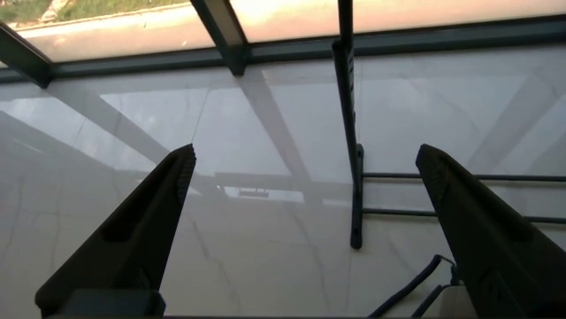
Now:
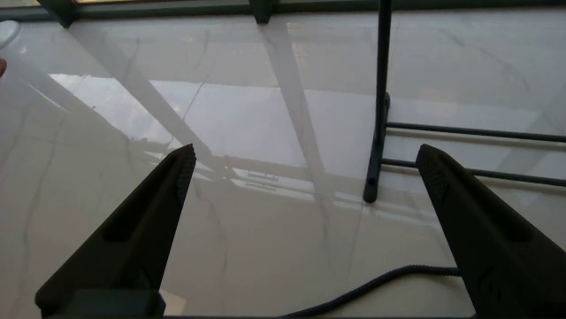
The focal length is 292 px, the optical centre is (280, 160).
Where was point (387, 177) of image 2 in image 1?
[369, 226]
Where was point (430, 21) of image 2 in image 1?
[391, 67]
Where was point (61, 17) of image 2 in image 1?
[35, 78]
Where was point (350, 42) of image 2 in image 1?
[323, 92]
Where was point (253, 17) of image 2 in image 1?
[228, 69]
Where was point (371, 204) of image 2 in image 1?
[358, 250]
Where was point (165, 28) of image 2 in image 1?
[145, 84]
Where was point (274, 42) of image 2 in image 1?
[253, 95]
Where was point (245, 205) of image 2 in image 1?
[250, 260]
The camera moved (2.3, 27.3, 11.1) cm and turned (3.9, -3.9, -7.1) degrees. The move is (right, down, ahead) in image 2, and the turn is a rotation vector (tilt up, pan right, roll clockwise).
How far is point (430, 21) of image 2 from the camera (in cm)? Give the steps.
In image 1: (391, 67)
Lens distortion: small
Corrected for the turn = (391, 67) rotated by (-3.9, 3.9, 7.1) degrees = (422, 102)
Shift in y = 102 - 21 = 81 px
Pixels from centre = 102 - 160 = -58 px
Depth = (focal length * move down - pixels from centre * move ahead) / shift = (292 * 27.3 - (-58) * 11.1) / 81 = (7971.6 - (-643.8)) / 81 = 8615.4 / 81 = 106.4 cm
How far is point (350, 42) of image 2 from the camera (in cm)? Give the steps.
In image 1: (323, 92)
Lens distortion: small
Corrected for the turn = (323, 92) rotated by (-3.9, 3.9, 7.1) degrees = (350, 119)
Shift in y = 119 - 42 = 77 px
Pixels from centre = 119 - 160 = -41 px
Depth = (focal length * move down - pixels from centre * move ahead) / shift = (292 * 27.3 - (-41) * 11.1) / 77 = (7971.6 - (-455.1)) / 77 = 8426.7 / 77 = 109.4 cm
